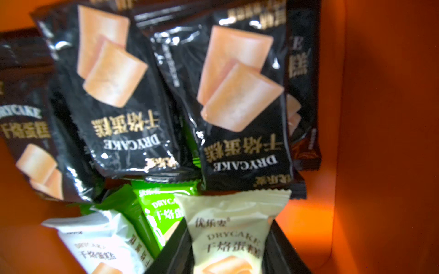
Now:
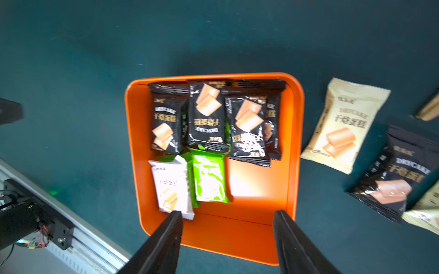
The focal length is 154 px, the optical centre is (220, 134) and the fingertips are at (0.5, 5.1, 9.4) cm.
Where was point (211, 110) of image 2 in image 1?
[125, 87]
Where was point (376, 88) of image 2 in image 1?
out of view
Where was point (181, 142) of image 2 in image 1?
[92, 177]
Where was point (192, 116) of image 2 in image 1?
[85, 114]
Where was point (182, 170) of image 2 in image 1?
[115, 232]
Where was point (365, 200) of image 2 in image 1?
out of view
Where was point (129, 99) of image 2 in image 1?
out of view
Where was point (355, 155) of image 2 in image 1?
out of view
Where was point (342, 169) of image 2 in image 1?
out of view
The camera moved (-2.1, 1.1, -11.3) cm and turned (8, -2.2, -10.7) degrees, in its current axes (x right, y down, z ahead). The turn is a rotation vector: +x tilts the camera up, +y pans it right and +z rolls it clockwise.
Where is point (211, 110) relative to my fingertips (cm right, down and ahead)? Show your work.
In image 1: (125, 87)
Lens distortion: small
Without the rotation = (125, 87) rotated by (-8, 2.2, 10.7) degrees = (144, 95)
Parallax in x = 144 − 211 = -67 px
Pixels from centre = 144 − 220 = -76 px
Depth = (focal length × move right − pixels from centre × move ahead) ÷ parallax = (154 × (-2.1) − (-76) × (-11.3)) ÷ (-67) = (-323.4 − 858.8) ÷ (-67) = -1182.2 ÷ (-67) = 17.6 cm
Right of the camera ≈ -1.1 cm
Down from the camera ≈ -2.6 cm
Offset = (right, down, depth) − fingertips = (-1.1, -2.6, 17.6) − (0.5, 5.1, 9.4) = (-1.6, -7.7, 8.2) cm
Would the fingertips close on that exact spot? no
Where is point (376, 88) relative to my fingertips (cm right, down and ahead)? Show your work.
In image 1: out of view, so can't triangulate
Estimated depth ≈ 15.5 cm
Right of the camera ≈ 15.7 cm
Down from the camera ≈ -4.4 cm
Offset = (right, down, depth) − fingertips = (15.7, -4.4, 15.5) − (0.5, 5.1, 9.4) = (15.2, -9.5, 6.1) cm
Would the fingertips close on that exact spot? no
